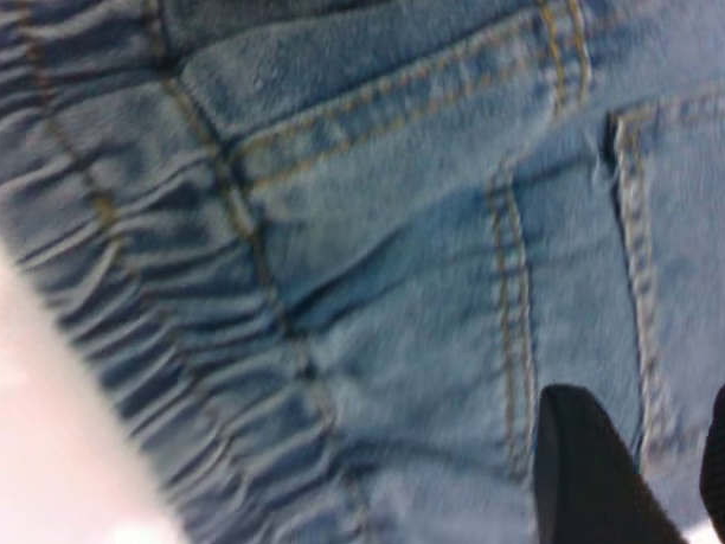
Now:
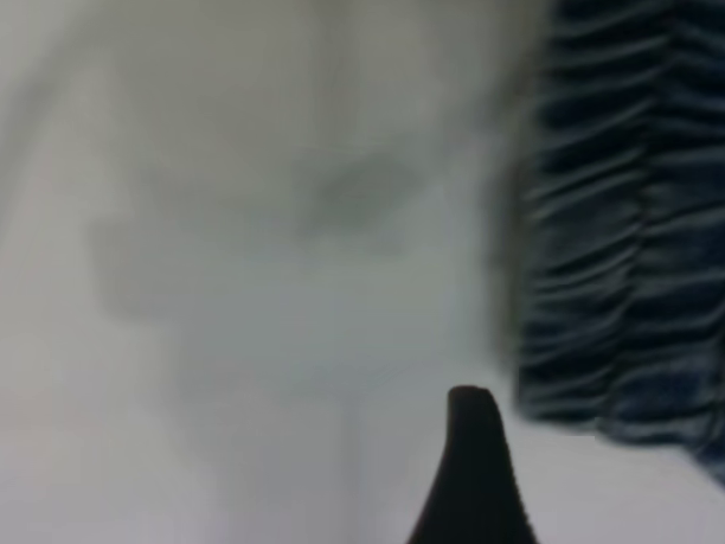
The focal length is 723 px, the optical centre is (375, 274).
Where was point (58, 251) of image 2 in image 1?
out of view
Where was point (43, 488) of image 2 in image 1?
out of view
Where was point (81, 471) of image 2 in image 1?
out of view
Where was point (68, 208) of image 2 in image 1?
out of view
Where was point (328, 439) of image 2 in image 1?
out of view
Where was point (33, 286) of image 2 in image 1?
out of view
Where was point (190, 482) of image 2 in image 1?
out of view
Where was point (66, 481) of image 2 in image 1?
out of view
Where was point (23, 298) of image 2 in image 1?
out of view
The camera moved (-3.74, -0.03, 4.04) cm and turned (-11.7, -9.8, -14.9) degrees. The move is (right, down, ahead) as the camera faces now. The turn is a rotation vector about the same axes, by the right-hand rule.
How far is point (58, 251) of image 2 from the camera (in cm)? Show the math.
Same point in image 1: out of view, so can't triangulate
Estimated depth ≈ 11.9 cm
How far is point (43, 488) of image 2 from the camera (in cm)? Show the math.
Same point in image 1: out of view, so can't triangulate
Estimated depth ≈ 13.7 cm
